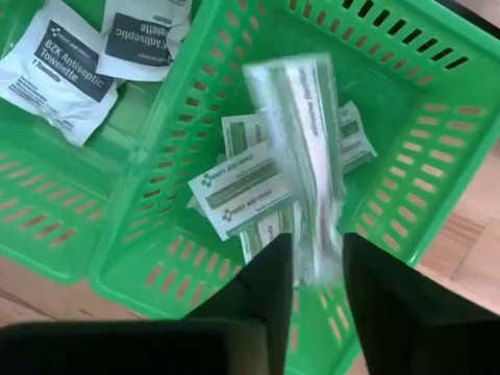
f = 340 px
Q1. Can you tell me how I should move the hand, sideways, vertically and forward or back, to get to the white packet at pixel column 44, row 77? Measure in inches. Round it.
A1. left 5 inches, up 2 inches and forward 3 inches

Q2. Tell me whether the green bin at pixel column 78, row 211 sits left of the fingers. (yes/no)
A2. yes

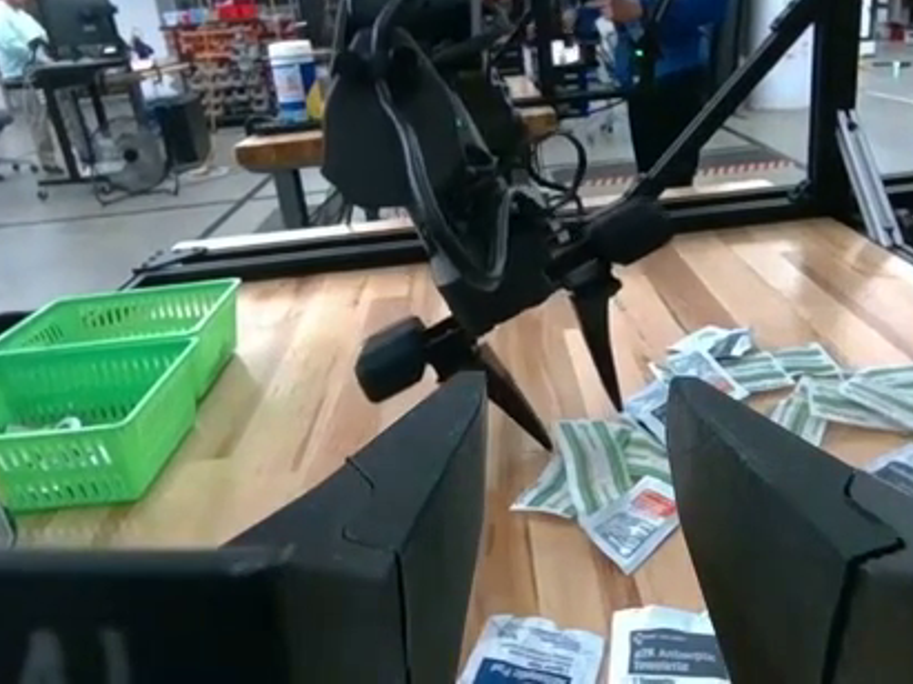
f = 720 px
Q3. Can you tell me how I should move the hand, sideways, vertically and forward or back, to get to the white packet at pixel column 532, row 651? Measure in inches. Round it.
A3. left 0 inches, down 7 inches and forward 5 inches

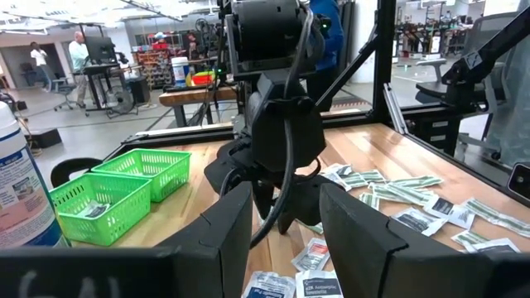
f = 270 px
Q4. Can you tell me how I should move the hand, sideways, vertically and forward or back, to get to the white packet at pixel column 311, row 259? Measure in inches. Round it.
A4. right 2 inches, down 7 inches and forward 6 inches

